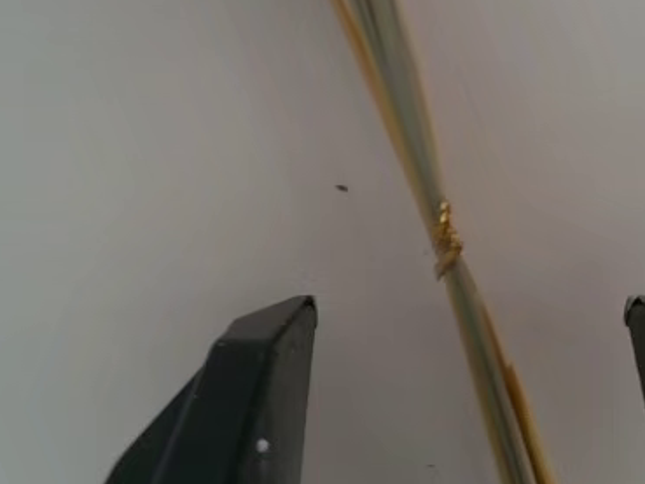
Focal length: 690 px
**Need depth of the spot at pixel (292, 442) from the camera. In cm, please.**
8.8 centimetres

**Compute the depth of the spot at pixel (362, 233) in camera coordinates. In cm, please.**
12.4 centimetres

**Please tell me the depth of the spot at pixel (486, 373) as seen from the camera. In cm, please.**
11.5 centimetres

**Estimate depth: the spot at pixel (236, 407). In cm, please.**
6.9 centimetres

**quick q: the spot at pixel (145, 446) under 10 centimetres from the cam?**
yes

